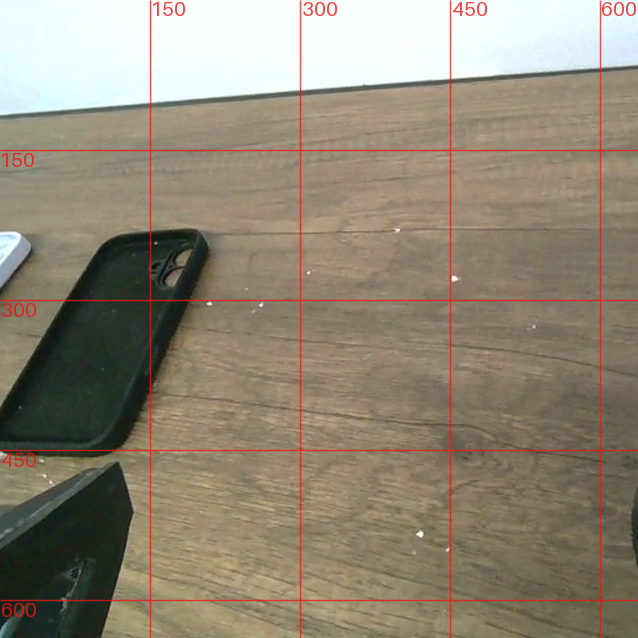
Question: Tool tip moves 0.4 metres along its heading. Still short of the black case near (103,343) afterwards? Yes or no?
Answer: no

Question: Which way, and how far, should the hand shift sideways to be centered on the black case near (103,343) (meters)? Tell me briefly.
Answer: 0.163 metres left, roughly.

